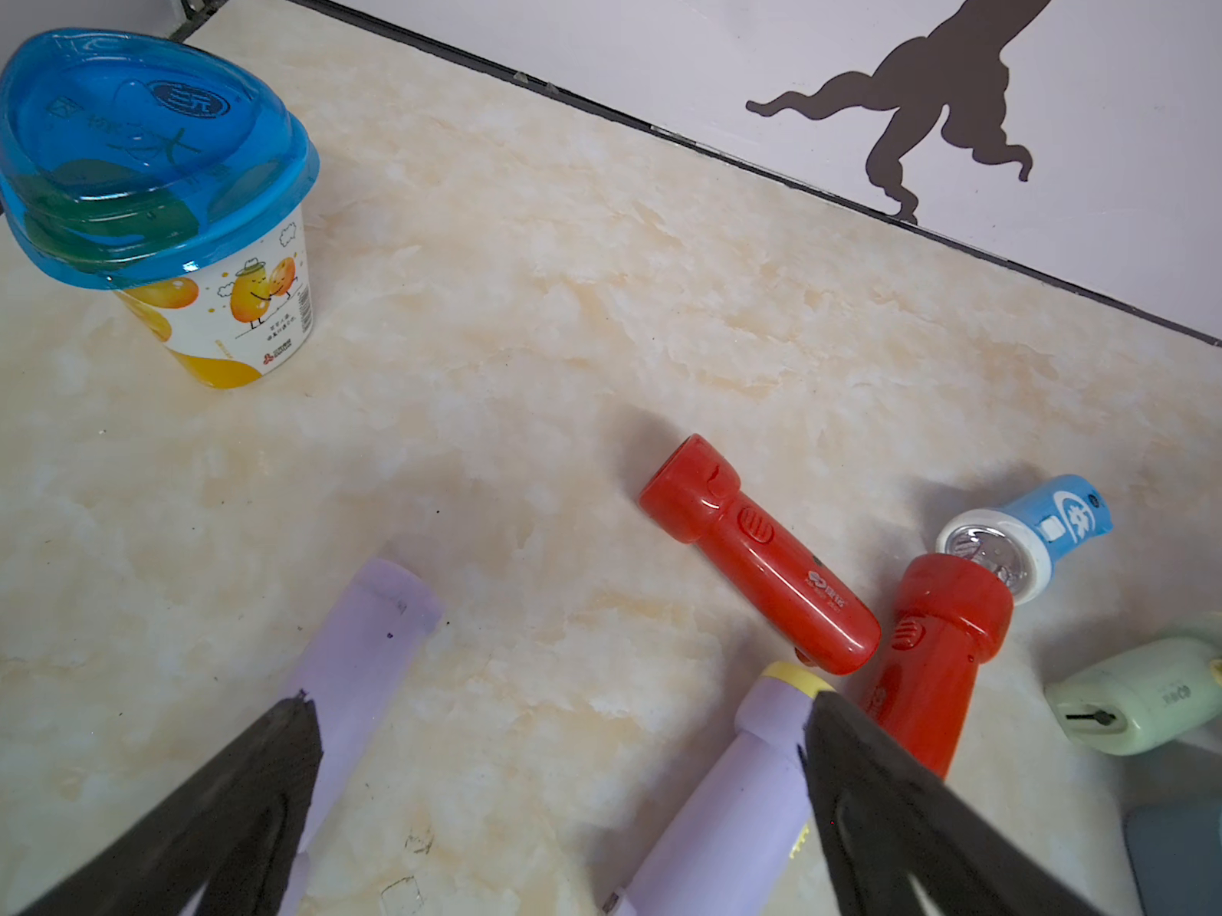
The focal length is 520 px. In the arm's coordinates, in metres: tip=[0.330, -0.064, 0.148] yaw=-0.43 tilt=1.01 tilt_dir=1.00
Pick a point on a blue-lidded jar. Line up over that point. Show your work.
Blue-lidded jar: at (156, 160)
Going straight down, the gripper lands at: (479, 745)
Gap right in the image ≈ -0.129 m
Gap up in the image ≈ 0.156 m
Image right, in the arm's axes = (cos(yaw), sin(yaw)) = (cos(-0.43), sin(-0.43)) = (0.909, -0.417)
Image up, in the arm's axes = (-sin(yaw), cos(yaw)) = (0.417, 0.909)
Move = gap right × image right + gap up × image up = -0.129 × (0.909, -0.417) + 0.156 × (0.417, 0.909) = (-0.052, 0.196) m
Target = tip + move = (0.330, -0.064) + (-0.052, 0.196) = (0.278, 0.132) m
Distance to move = √((-0.052)² + 0.196²) = 0.203 m
Lined up to begin with (within 0.02 m)? 0.203 ≥ 0.02, so no
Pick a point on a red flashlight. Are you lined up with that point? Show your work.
Red flashlight: at (693, 499)
Going straight down, the gripper lands at: (479, 745)
Gap right in the image ≈ 0.088 m
Gap up in the image ≈ 0.092 m
Image right, in the arm's axes = (cos(yaw), sin(yaw)) = (cos(-0.43), sin(-0.43)) = (0.909, -0.417)
Image up, in the arm's axes = (-sin(yaw), cos(yaw)) = (0.417, 0.909)
Move = gap right × image right + gap up × image up = 0.088 × (0.909, -0.417) + 0.092 × (0.417, 0.909) = (0.118, 0.047) m
Target = tip + move = (0.330, -0.064) + (0.118, 0.047) = (0.448, -0.017) m
Distance to move = √(0.118² + 0.047²) = 0.127 m
Lined up (within 0.02 m)? 0.127 ≥ 0.02, so no
